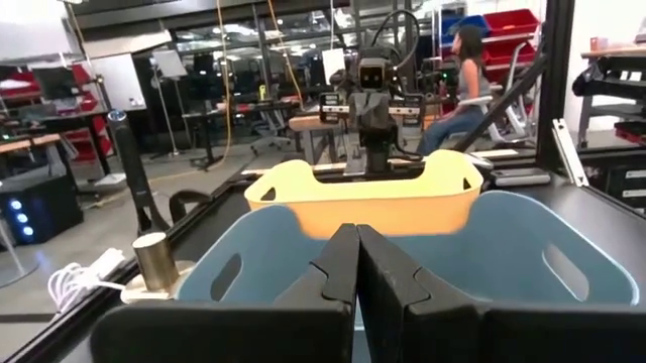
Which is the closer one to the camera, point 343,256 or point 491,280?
point 343,256

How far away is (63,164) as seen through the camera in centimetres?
332.2

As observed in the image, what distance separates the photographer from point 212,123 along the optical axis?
4.53 meters

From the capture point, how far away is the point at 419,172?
2.476 feet

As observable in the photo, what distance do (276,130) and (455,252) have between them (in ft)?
14.28

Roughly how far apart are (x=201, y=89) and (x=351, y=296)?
463.7cm

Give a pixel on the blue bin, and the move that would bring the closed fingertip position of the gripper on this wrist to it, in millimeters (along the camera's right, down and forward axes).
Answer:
[525, 251], offset (171, 42, 185)

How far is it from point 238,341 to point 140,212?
3000mm

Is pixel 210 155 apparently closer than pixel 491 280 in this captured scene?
No

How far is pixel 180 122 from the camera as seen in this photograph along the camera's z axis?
4325 mm

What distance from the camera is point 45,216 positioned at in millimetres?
2894

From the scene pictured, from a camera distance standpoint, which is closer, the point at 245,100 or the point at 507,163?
the point at 507,163

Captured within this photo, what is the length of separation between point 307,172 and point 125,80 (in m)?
4.02

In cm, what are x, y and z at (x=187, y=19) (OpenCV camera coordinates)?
(-170.4, -203.0, 397.7)

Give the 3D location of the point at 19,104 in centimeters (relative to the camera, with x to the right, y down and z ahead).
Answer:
(-320.2, -84.2, 338.1)

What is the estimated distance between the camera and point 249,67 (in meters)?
4.26

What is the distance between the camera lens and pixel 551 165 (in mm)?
751

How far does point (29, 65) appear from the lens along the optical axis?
3349 millimetres
